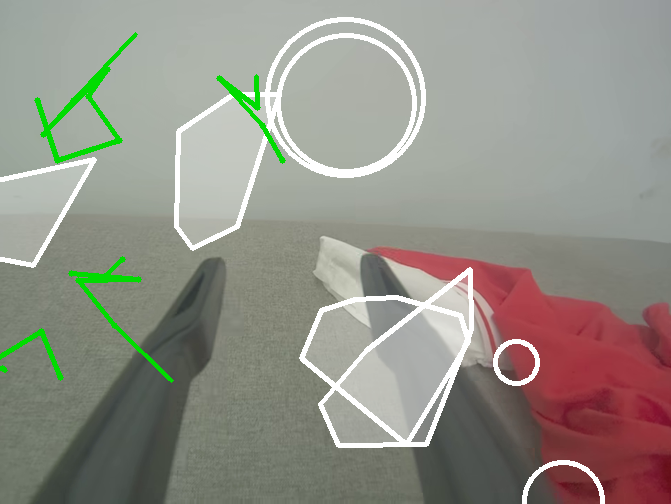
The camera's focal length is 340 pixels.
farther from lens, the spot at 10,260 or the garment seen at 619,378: The spot at 10,260
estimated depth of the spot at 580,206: 67cm
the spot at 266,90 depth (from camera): 47cm
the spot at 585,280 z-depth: 37cm
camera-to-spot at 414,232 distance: 42cm
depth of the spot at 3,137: 44cm
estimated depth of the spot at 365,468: 18cm
